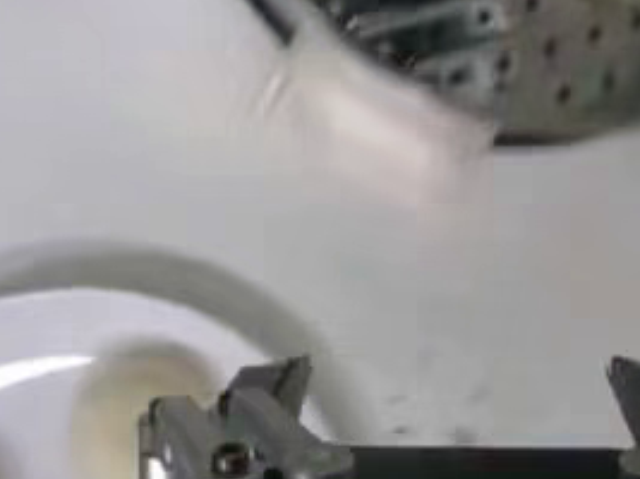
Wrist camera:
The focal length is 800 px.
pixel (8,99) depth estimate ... 47.6 centimetres
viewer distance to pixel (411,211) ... 50.6 centimetres
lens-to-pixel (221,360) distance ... 47.6 centimetres
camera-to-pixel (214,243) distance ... 49.2 centimetres
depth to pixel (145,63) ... 48.3 centimetres
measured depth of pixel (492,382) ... 51.7 centimetres
